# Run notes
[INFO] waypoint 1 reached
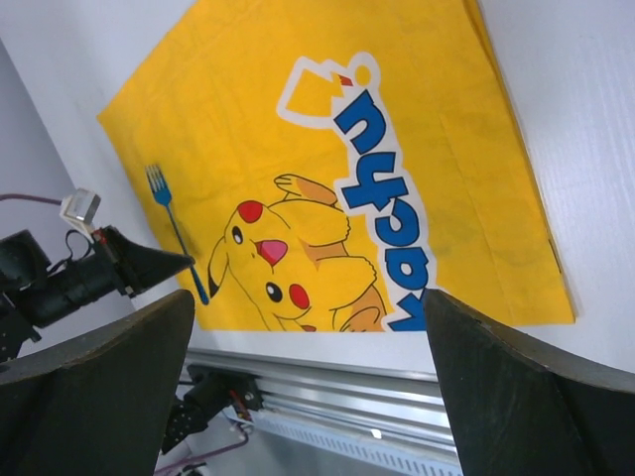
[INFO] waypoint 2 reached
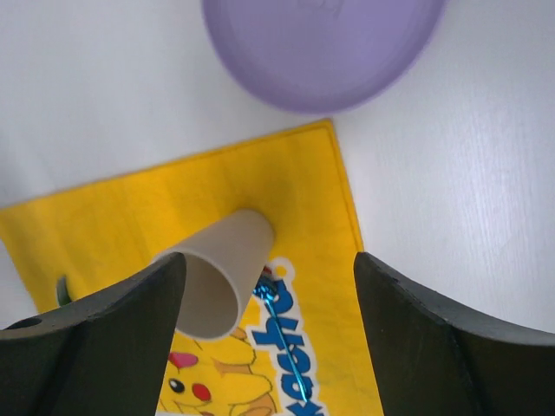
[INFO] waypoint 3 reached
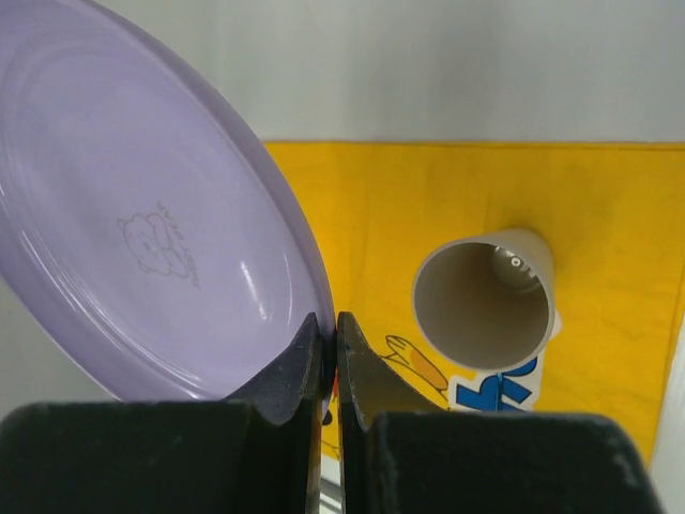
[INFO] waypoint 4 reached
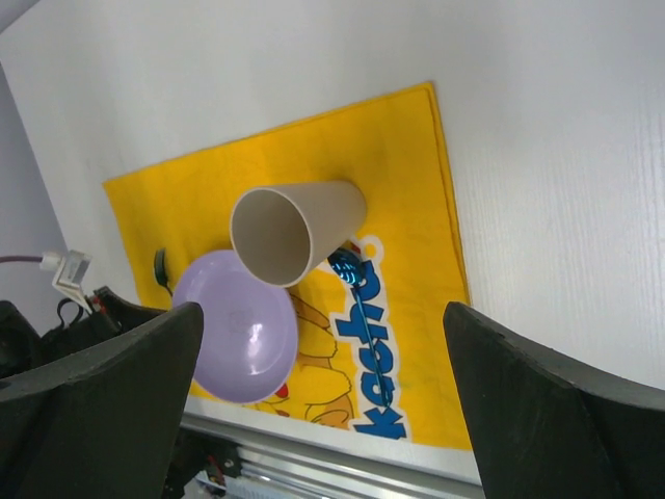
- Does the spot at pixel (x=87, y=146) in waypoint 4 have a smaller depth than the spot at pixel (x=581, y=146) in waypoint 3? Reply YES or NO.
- NO
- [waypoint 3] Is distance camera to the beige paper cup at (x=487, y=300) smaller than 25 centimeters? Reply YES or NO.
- NO
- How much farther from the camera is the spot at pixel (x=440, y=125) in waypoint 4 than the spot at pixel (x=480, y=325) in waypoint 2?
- 29.2 centimeters
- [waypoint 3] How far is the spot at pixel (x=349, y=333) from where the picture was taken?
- 11.7 centimeters
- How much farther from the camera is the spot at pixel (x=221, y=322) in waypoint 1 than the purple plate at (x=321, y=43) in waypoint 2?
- 32.5 centimeters
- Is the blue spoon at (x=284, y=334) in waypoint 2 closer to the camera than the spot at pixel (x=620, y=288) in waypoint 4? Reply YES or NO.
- NO
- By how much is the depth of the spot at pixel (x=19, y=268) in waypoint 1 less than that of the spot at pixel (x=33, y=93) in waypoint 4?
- 22.6 centimeters
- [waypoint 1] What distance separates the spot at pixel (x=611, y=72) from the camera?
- 23.0 centimeters
